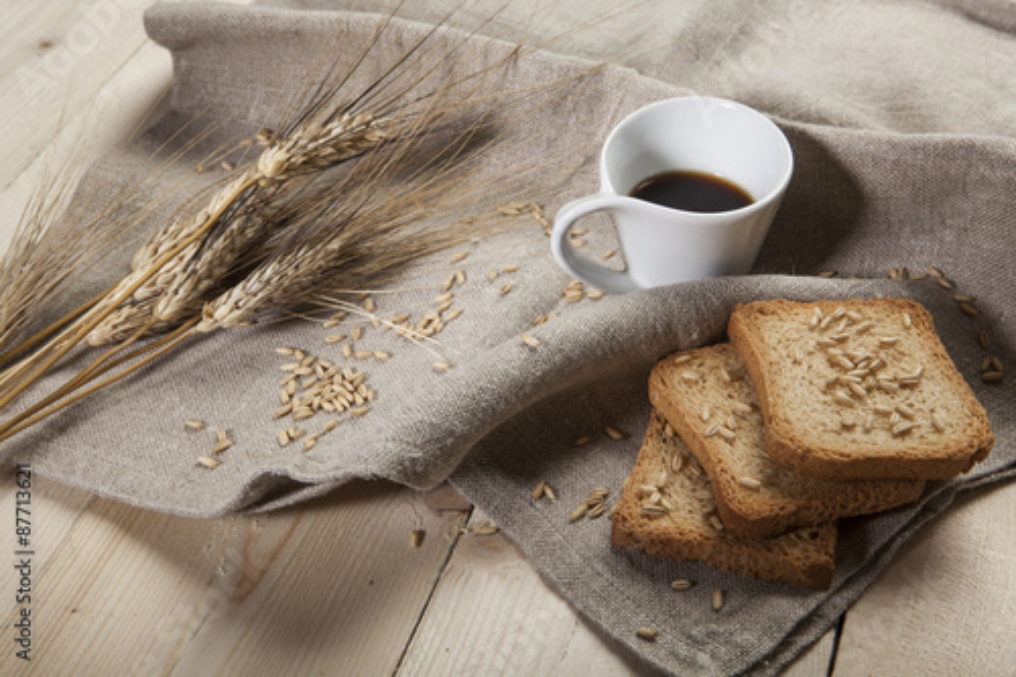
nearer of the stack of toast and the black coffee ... The stack of toast
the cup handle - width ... 3 cm
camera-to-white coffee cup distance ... 41 cm
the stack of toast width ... 13 cm
